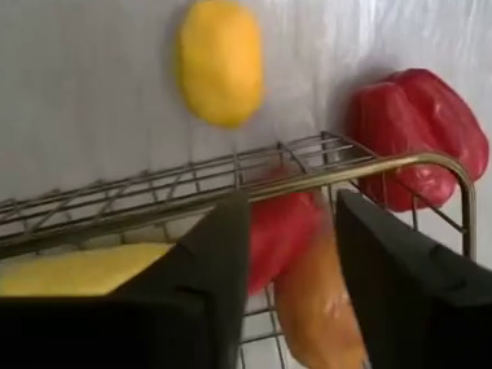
best vertical move in the frame to get away from the lemon at <220, 60>: down
Direction to move the gripper sideways, away from the lemon at <220, 60>: right.
For the lemon at <220, 60> versus the red pepper at <280, 242> in the camera frame, the vertical direction is up.
